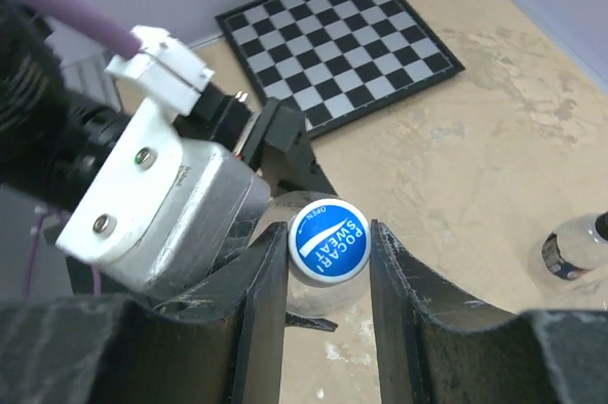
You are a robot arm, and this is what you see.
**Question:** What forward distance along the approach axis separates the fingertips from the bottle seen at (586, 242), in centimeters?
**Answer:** about 13.5cm

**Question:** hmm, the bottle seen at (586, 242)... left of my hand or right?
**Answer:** right

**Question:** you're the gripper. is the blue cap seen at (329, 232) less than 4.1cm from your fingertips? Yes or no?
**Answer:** yes

